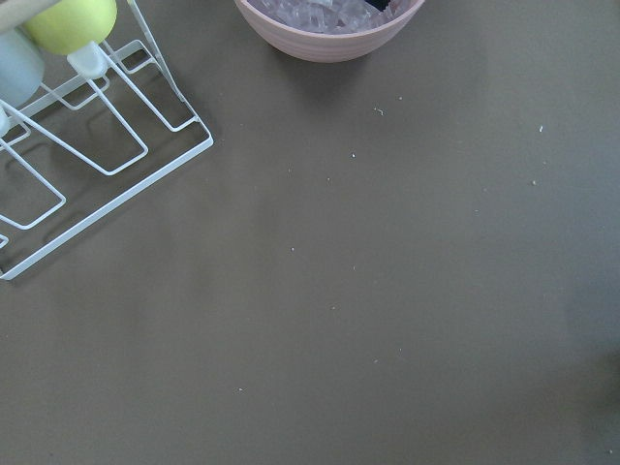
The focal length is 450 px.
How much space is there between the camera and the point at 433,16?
1.577 ft

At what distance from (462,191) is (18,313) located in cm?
42.6

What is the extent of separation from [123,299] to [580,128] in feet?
1.574

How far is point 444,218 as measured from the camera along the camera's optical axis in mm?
435

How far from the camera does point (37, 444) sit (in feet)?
1.241

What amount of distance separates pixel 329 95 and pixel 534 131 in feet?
0.693

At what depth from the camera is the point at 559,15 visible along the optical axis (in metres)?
0.488

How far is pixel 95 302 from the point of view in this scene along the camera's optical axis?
0.405 m

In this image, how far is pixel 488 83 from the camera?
46.7 centimetres

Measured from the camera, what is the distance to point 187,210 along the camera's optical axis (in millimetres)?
426

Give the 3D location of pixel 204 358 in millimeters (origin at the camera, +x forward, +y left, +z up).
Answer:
(399, 93, -109)

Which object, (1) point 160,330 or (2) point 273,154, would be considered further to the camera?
(2) point 273,154

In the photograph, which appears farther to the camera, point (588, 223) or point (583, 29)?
point (583, 29)

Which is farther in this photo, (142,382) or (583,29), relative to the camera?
(583,29)

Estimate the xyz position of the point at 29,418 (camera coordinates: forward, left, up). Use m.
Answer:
(0.382, 0.240, -0.156)

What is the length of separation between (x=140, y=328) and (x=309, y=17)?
321mm

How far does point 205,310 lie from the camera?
16.04 inches

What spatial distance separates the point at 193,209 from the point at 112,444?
0.702 feet

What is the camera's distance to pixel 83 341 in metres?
0.397

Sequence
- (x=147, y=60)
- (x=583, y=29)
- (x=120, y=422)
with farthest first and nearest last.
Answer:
(x=583, y=29) → (x=147, y=60) → (x=120, y=422)

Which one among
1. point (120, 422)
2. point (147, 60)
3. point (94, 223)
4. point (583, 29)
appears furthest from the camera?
point (583, 29)

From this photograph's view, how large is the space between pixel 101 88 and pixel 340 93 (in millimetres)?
238

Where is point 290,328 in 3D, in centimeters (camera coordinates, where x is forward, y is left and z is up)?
(40.7, 1.8, -8.5)
